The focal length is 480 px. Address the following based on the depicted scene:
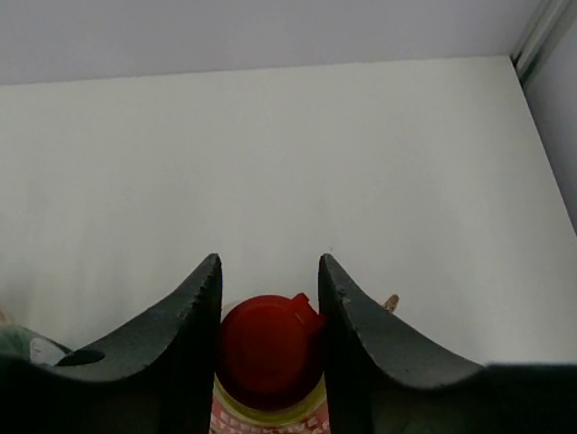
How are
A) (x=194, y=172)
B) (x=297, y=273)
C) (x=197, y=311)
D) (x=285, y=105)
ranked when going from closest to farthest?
(x=197, y=311) < (x=297, y=273) < (x=194, y=172) < (x=285, y=105)

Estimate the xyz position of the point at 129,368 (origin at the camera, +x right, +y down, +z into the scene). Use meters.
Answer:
(-0.022, 0.021, 0.068)

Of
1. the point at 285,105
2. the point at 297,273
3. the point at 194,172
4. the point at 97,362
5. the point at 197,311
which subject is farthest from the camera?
the point at 285,105

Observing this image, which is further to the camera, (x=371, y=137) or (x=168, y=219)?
(x=371, y=137)

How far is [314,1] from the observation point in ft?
1.68

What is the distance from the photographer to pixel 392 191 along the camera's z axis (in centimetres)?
53.3

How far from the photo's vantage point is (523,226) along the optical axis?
51.5 centimetres

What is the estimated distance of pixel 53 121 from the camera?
0.57 metres

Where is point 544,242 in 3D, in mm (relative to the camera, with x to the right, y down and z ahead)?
(269, 27, 507)

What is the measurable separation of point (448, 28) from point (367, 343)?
22.31 inches

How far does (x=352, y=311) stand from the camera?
0.10 metres

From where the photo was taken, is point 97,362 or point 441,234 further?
point 441,234

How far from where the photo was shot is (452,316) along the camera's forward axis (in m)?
0.47

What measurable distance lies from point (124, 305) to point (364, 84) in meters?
0.38

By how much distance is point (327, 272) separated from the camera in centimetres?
12.6

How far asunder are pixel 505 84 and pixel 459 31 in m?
0.09

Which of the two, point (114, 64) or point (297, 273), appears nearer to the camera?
point (297, 273)

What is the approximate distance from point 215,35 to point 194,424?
518mm

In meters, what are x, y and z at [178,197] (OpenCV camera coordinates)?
(-0.122, -0.022, 0.530)

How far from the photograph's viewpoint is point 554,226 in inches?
20.29

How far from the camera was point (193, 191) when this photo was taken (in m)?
0.53

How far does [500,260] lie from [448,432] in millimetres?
495

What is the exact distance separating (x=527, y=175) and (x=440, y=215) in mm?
117
